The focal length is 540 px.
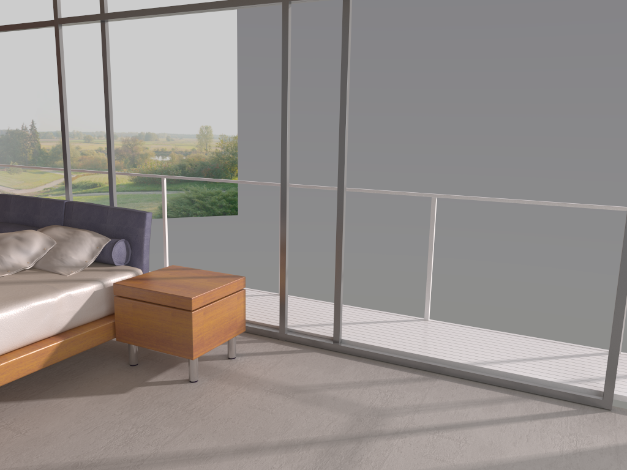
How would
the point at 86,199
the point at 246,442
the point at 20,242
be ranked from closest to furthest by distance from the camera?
the point at 246,442 → the point at 20,242 → the point at 86,199

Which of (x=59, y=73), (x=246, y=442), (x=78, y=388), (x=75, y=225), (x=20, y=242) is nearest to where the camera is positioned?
(x=246, y=442)

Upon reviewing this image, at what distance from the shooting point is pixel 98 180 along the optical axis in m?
22.5

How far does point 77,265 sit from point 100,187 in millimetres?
20385

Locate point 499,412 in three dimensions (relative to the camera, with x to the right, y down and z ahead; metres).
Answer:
(1.05, 1.00, 3.05)

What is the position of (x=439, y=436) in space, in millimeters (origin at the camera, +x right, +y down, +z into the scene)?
(651, 1040, 2798)

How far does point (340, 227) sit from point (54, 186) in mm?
21150

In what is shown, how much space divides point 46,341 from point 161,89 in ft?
70.4

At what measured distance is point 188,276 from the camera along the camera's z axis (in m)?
3.63

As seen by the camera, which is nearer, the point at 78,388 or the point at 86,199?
the point at 78,388

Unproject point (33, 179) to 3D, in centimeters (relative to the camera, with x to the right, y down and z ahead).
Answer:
(-1110, -222, 2155)

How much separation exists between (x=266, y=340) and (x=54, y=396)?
4.82ft

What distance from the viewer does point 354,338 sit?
390cm

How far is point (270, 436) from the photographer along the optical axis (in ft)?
9.09

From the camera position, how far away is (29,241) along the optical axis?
3770 mm

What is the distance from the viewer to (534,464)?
101 inches

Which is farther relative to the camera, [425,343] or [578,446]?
[425,343]

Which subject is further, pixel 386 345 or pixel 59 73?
pixel 59 73

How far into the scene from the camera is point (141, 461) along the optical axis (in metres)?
2.54

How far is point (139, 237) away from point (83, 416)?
1.38 metres

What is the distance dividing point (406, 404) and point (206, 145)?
22.2m

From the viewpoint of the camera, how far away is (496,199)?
393 cm

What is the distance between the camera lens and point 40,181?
21.7 m
